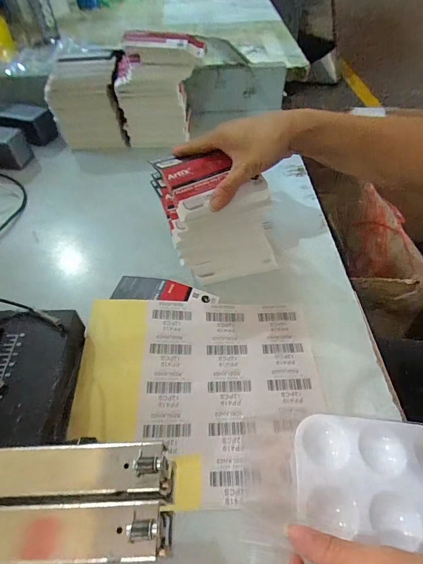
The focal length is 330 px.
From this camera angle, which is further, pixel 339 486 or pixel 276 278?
pixel 276 278

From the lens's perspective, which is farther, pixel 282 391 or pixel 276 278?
pixel 276 278

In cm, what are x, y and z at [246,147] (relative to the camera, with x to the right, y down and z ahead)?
(3.6, -13.7, 33.9)

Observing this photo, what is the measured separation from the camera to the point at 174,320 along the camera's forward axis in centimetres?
37.3

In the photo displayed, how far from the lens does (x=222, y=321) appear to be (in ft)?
1.251

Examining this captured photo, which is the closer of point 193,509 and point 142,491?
point 142,491

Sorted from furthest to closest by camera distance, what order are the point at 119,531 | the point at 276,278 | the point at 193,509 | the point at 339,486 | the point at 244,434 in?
the point at 276,278 → the point at 244,434 → the point at 193,509 → the point at 339,486 → the point at 119,531

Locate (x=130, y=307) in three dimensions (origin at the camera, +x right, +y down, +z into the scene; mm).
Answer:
(-90, 28, 373)

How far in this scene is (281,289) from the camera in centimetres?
41.2

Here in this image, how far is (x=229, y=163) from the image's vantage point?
1.206 feet

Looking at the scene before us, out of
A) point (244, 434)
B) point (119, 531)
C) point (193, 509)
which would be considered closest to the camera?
point (119, 531)

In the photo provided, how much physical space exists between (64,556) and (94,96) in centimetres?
60.4

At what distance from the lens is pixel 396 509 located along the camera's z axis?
0.228 m

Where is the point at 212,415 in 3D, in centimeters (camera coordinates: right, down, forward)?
(0.1, 12.7, 31.8)

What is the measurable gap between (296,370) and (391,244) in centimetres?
40.1

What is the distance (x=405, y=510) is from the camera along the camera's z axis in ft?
0.742

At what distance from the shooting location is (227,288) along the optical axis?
40.8cm

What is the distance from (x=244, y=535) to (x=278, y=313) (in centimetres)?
21.2

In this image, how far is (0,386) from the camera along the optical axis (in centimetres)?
28.8

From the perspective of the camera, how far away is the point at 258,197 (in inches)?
14.43

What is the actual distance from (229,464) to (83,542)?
0.488 ft

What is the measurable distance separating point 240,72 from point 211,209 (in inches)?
18.51

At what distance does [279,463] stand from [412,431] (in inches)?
4.32
